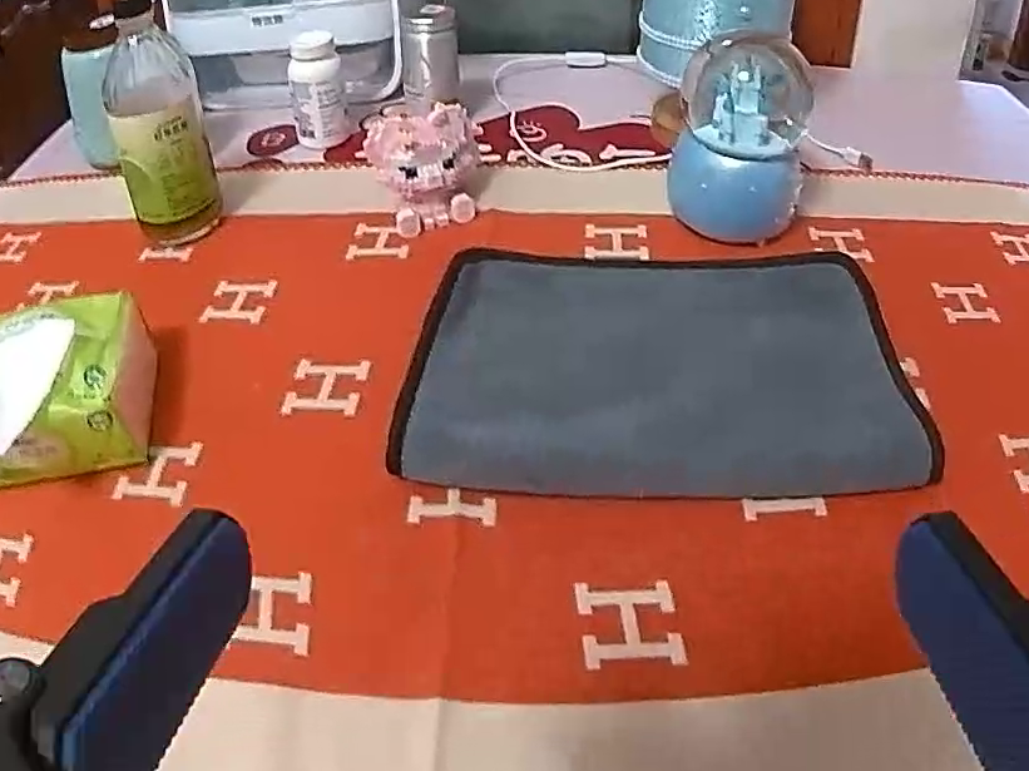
With +z pointing forward from the camera, does the bottle at pixel (163,153) have the lesser z coordinate compared with the green tissue pack?
Answer: no
If the right half of the photo were blacked out, could you still see the blue snow globe?
Answer: no
If the black hem and the pink toy pig swapped places, would the black hem end up farther right in the picture?
Answer: no
Suppose the image is mirrored top-to-bottom; is the pink toy pig then positioned higher in it than the green tissue pack?
Answer: no
Suppose the picture is rotated 270 degrees clockwise. Is the blue snow globe then in the top or bottom half?
Answer: top
From the camera's view, does putting your hand on the left side of the pink toy pig and pushing move the pink toy pig toward the green tissue pack?
Answer: no
